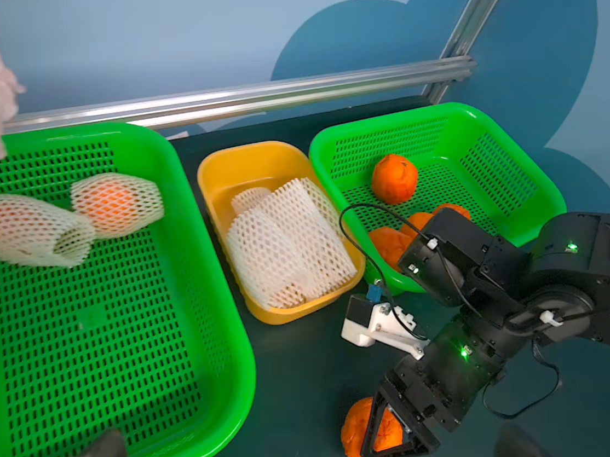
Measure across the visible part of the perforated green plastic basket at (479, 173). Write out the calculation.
Real size ≈ 38.1 cm
Opposite edges: (314, 138), (557, 188)
Size in the image = √((557 - 314)² + (188 - 138)²) = 248 px
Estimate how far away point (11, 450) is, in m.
0.33
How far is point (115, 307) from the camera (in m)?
0.42
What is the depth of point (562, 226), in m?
0.27
